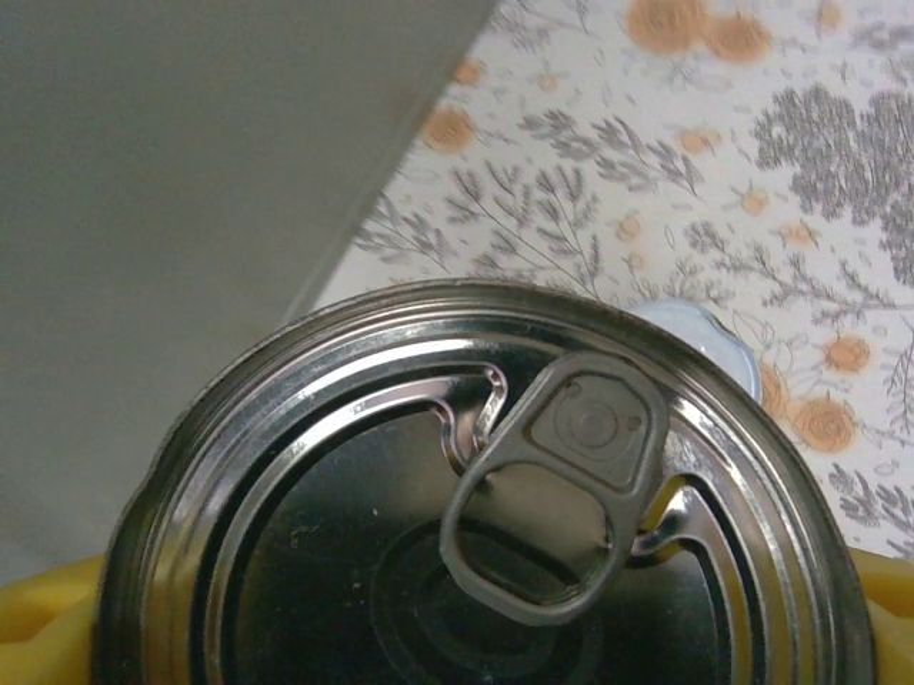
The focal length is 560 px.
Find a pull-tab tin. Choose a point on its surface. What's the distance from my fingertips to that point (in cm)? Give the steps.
Where the fingertips would meet: pixel (468, 554), depth ≈ 9.3 cm
Pull-tab tin: pixel (589, 421), depth ≈ 6.2 cm
Ahead = object depth - fingertip depth = 6.2 - 9.3 = -3.1 cm
Right of the fingertips ≈ 1.3 cm
Down from the fingertips ≈ -2.7 cm
Distance = sqrt(ahead^2 + right^2 + down^2) = sqrt((-3.1)^2 + 1.3^2 + (-2.7)^2) = 4.3 cm
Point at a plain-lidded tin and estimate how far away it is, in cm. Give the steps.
Pixel: (274, 557)
Opposite edges: (144, 483), (813, 483)
Size in the image = 813 - 144 = 669 px
Physical size ≈ 7.4 cm
Distance from the camera = focal length * physical size / size in the image = 560 * 7.4 / 669 = 6.2 cm
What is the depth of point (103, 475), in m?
0.30
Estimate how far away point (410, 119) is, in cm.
32.2
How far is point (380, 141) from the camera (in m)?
0.32
